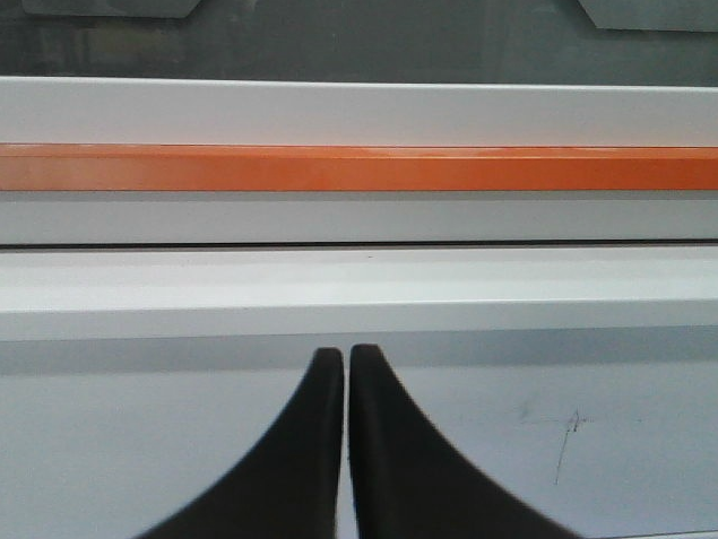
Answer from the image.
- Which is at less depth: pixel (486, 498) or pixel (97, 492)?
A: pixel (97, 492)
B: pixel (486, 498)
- B: pixel (486, 498)
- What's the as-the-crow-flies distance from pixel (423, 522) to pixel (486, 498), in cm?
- 1.0 centimeters
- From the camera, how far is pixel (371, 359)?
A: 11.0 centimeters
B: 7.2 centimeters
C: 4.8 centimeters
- A: 11.0 centimeters
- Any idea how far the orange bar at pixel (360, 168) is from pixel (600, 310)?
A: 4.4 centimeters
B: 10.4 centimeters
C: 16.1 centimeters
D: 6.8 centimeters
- C: 16.1 centimeters
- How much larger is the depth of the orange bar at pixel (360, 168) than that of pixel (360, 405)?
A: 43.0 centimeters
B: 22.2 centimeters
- B: 22.2 centimeters
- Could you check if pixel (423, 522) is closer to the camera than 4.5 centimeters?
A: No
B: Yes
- A: No
